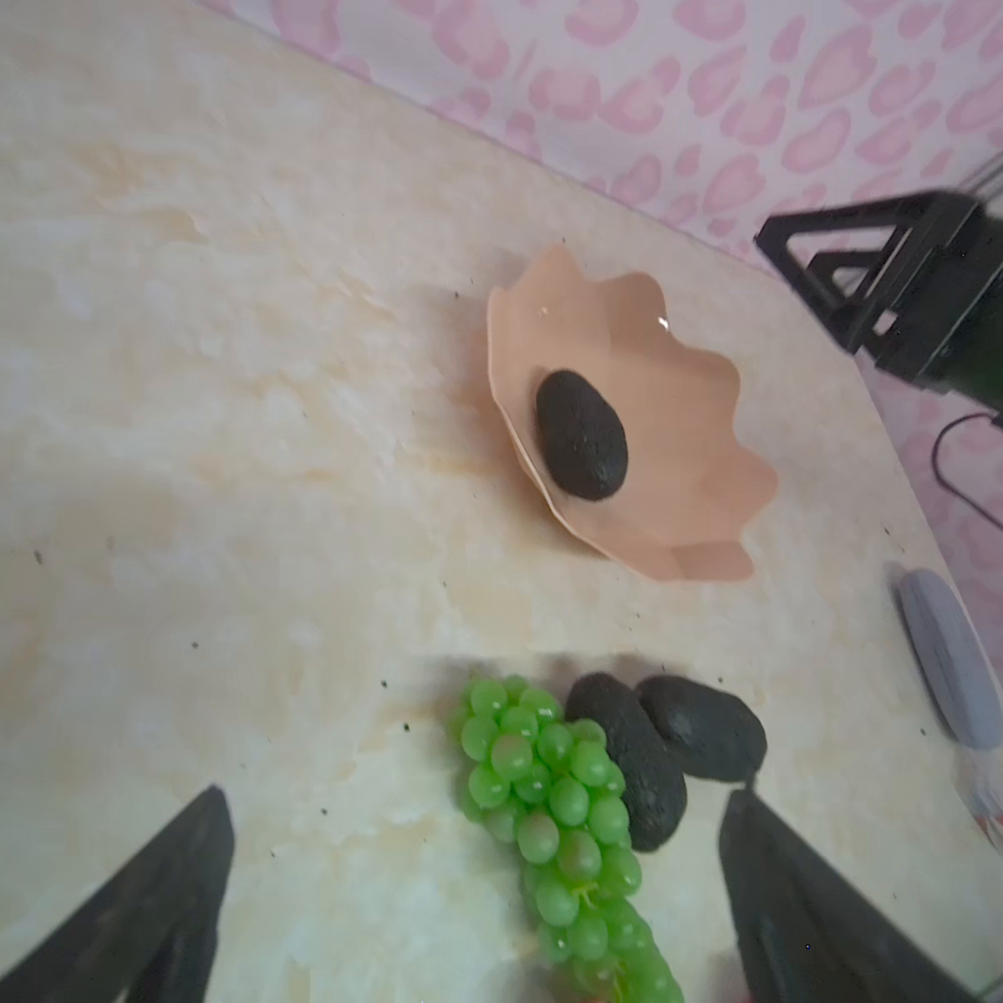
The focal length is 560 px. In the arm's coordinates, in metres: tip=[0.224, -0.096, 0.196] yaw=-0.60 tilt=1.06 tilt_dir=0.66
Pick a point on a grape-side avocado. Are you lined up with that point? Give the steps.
Grape-side avocado: pixel (601, 698)
Going straight down, the gripper lands at: (253, 836)
Gap right in the image ≈ 0.163 m
Gap up in the image ≈ 0.059 m
Image right, in the arm's axes = (cos(yaw), sin(yaw)) = (cos(-0.60), sin(-0.60)) = (0.825, -0.565)
Image up, in the arm's axes = (-sin(yaw), cos(yaw)) = (0.565, 0.825)
Move = gap right × image right + gap up × image up = 0.163 × (0.825, -0.565) + 0.059 × (0.565, 0.825) = (0.168, -0.043) m
Goal = tip + move = (0.224, -0.096) + (0.168, -0.043) = (0.392, -0.139) m
Length of the move = √(0.168² + (-0.043)²) = 0.173 m
Lined up (within 0.02 m)? 0.173 ≥ 0.02, so no
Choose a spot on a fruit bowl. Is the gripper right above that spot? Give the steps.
Fruit bowl: pixel (562, 322)
Going straight down, the gripper lands at: (253, 836)
Gap right in the image ≈ 0.166 m
Gap up in the image ≈ 0.324 m
Image right, in the arm's axes = (cos(yaw), sin(yaw)) = (cos(-0.60), sin(-0.60)) = (0.825, -0.565)
Image up, in the arm's axes = (-sin(yaw), cos(yaw)) = (0.565, 0.825)
Move = gap right × image right + gap up × image up = 0.166 × (0.825, -0.565) + 0.324 × (0.565, 0.825) = (0.320, 0.174) m
Goal = tip + move = (0.224, -0.096) + (0.320, 0.174) = (0.544, 0.078) m
Length of the move = √(0.320² + 0.174²) = 0.364 m
Lined up (within 0.02 m)? 0.364 ≥ 0.02, so no
